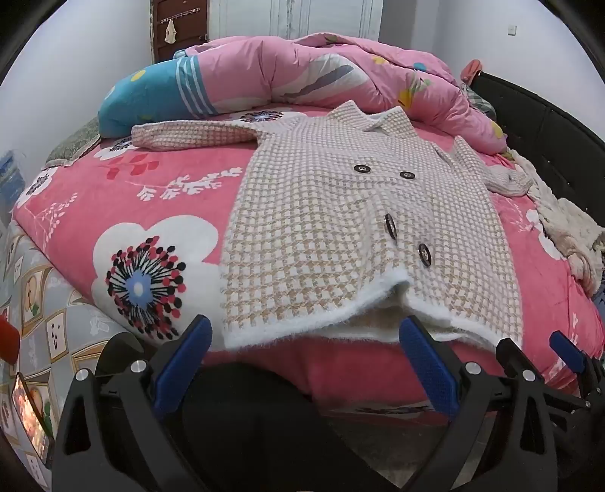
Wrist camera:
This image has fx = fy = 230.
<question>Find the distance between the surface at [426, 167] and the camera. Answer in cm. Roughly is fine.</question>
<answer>42 cm</answer>
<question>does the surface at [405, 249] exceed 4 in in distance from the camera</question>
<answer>yes</answer>
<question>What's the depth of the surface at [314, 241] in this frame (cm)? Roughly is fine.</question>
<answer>24 cm</answer>
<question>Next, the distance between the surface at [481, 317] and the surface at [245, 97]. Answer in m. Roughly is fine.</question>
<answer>0.80 m</answer>
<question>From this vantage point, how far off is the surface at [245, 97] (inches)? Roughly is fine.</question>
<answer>24 in</answer>
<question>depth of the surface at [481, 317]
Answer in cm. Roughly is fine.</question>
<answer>20 cm</answer>
